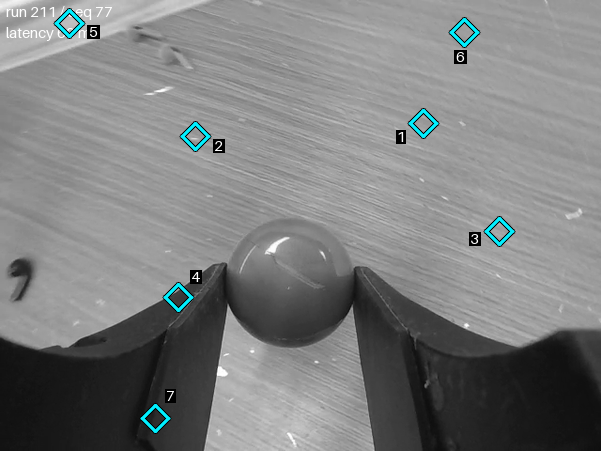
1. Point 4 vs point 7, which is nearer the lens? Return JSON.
{"value": "point 7"}
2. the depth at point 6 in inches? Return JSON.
{"value_in": 12.1}
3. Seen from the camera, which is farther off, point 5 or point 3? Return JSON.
{"value": "point 5"}
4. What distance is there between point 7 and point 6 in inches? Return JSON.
{"value_in": 13.9}
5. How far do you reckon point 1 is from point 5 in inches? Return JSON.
{"value_in": 12.6}
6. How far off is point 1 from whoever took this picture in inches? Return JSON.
{"value_in": 11.3}
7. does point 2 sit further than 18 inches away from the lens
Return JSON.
{"value": false}
